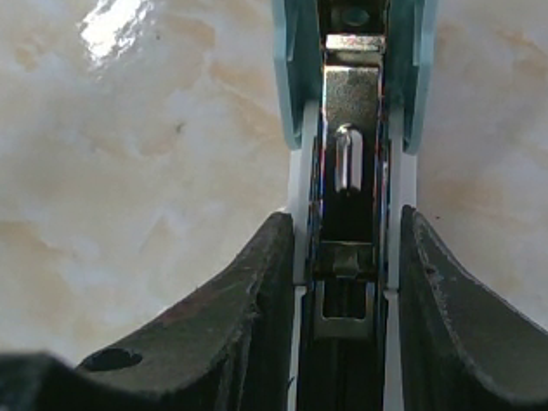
depth of point 101,345 (millimetres):
186
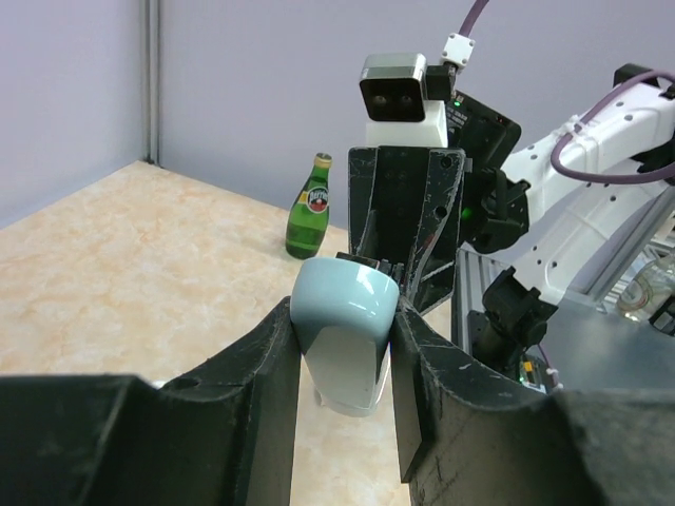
depth of point 373,153 (millimetres):
279
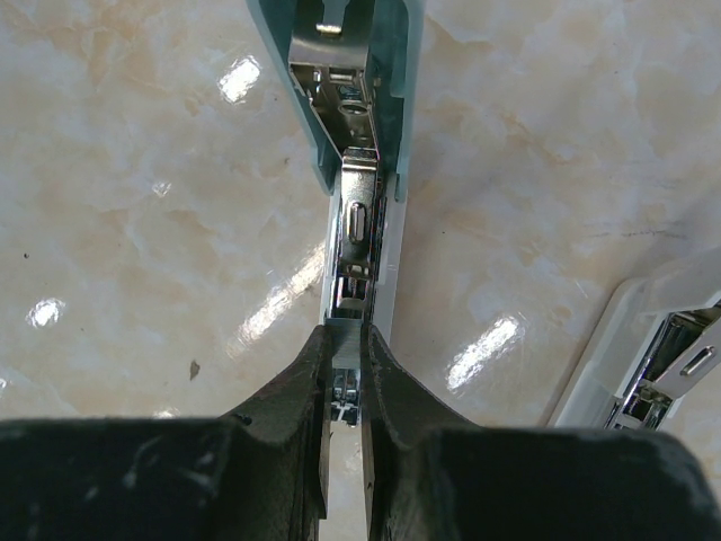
depth of point 340,220 (millimetres):
143
